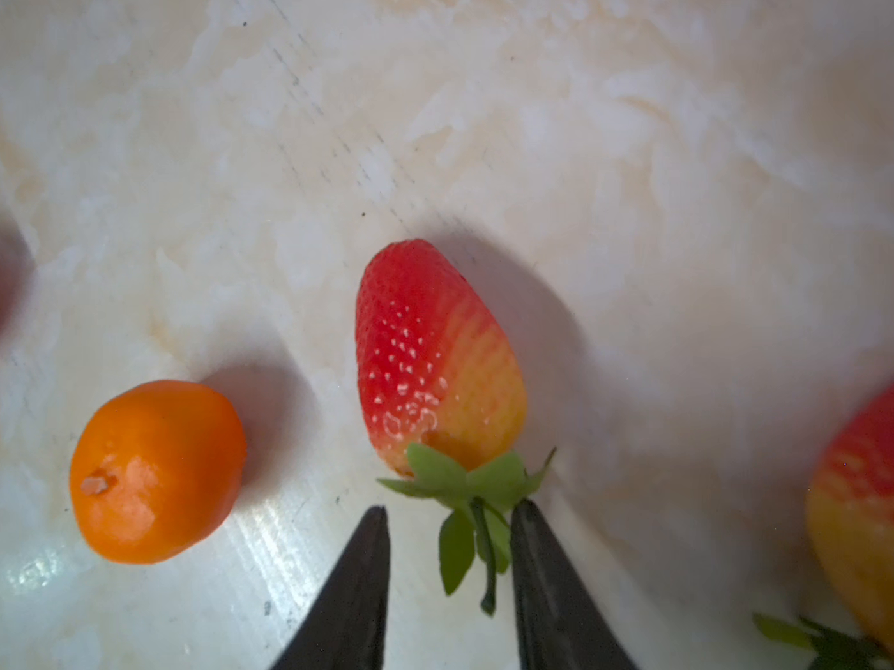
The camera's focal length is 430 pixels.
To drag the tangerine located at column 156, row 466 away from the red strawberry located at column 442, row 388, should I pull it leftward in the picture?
Yes

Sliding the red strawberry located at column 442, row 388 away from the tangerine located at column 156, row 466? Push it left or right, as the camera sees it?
Right

